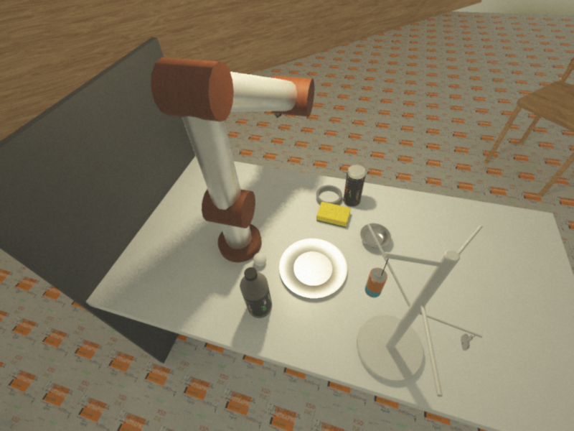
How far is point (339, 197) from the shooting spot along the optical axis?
41.20 inches

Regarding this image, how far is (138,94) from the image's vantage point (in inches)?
35.74

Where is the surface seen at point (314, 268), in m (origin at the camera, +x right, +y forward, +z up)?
(0.083, 0.895, -0.158)

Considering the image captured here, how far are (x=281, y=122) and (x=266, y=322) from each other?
2.035 meters

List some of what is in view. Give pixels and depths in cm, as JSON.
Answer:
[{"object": "plate", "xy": [313, 268], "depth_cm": 89.6}, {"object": "bowl", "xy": [379, 233], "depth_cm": 96.2}, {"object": "sponge", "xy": [333, 214], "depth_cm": 99.1}, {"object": "jar", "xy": [354, 185], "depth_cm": 96.5}]

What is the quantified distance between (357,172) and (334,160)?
1270 mm

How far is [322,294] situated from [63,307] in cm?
146.9

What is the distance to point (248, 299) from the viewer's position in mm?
723

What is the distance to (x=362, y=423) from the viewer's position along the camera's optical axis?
117.1 centimetres

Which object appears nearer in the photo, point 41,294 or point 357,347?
point 357,347

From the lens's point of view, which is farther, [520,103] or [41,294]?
[520,103]

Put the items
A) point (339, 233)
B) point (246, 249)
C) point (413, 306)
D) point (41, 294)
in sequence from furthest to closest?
point (41, 294) → point (339, 233) → point (246, 249) → point (413, 306)

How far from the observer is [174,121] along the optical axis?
3.605 feet

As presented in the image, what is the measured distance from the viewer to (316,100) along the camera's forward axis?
8.965 feet

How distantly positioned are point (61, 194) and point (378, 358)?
2.850ft

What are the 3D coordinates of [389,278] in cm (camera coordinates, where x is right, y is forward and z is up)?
(29.8, 86.7, -18.2)

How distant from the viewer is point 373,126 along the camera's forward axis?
2432mm

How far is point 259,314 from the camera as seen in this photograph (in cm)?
79.3
